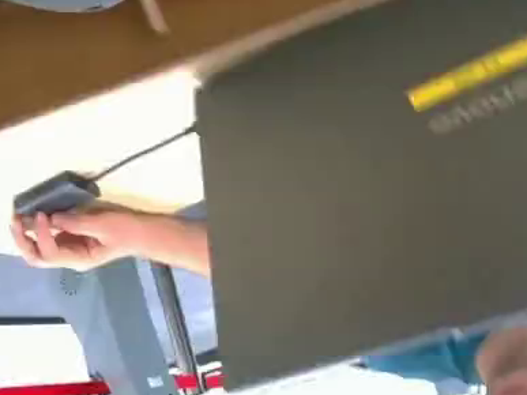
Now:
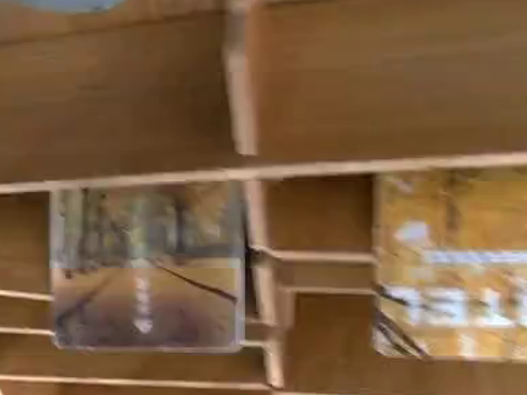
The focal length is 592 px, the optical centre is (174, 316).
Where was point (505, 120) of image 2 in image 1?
out of view
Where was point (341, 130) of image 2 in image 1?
out of view
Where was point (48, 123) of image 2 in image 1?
out of view
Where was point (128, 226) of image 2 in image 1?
out of view
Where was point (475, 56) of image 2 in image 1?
out of view
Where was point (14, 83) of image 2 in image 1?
out of view
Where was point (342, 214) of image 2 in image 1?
out of view
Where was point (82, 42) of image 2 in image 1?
out of view
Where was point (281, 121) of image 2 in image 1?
out of view
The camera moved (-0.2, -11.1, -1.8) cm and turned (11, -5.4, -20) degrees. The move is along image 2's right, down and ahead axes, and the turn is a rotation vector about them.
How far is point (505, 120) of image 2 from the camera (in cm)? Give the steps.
Same point in image 1: out of view, so can't triangulate
Depth: about 12.2 cm
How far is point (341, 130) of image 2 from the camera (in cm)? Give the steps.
Same point in image 1: out of view, so can't triangulate
Depth: about 13.0 cm
